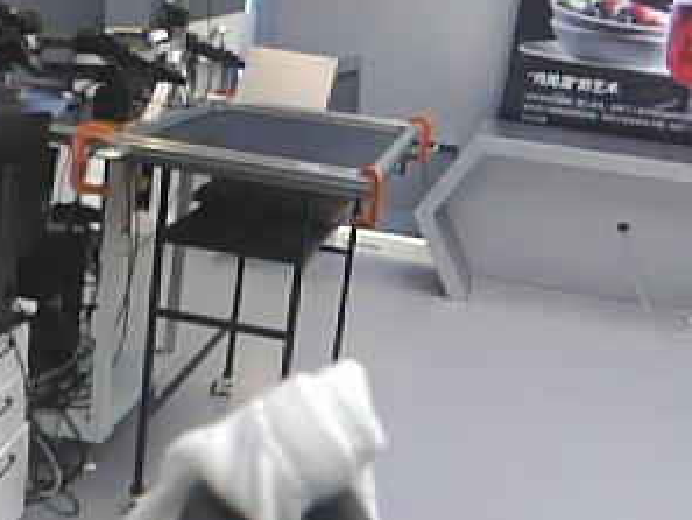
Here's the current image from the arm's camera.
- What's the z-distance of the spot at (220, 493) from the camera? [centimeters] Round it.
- 11 centimeters
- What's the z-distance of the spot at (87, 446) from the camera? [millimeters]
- 3233 millimeters
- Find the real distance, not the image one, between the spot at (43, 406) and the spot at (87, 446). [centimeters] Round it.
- 24 centimeters
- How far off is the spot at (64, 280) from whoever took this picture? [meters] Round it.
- 2.96 meters
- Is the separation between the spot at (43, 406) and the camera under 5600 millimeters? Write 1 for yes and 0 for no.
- 1
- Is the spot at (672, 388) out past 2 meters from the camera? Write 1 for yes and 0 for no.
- 1
